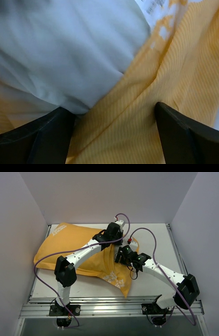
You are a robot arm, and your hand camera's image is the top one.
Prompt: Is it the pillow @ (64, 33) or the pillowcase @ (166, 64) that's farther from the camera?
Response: The pillowcase is the more distant one.

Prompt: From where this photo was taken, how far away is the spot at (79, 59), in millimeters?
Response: It's about 117 mm away.

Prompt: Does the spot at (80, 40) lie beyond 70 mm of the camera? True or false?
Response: true

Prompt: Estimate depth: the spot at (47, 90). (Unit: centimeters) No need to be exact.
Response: The depth is 12 cm.

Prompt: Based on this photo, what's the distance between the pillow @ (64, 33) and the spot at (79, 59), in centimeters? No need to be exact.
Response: Around 2 cm, point to point.

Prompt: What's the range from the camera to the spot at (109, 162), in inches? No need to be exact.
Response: Somewhere near 5 in.

